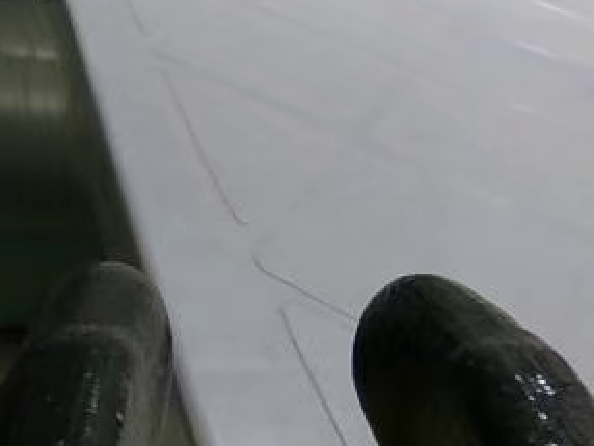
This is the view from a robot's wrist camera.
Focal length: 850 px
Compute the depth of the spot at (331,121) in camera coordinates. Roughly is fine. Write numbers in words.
Three hundred sixty-five millimetres.

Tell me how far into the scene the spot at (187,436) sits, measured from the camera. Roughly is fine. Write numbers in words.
One hundred eighty-six millimetres.

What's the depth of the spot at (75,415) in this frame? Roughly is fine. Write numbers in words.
Sixty-five millimetres.

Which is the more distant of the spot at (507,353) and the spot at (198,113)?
The spot at (198,113).

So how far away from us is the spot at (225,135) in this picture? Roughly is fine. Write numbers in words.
Three hundred twenty-eight millimetres.

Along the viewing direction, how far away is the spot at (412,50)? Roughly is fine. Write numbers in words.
Four hundred seventy-nine millimetres.

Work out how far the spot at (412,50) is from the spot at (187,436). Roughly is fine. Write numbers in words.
Three hundred thirty-seven millimetres.

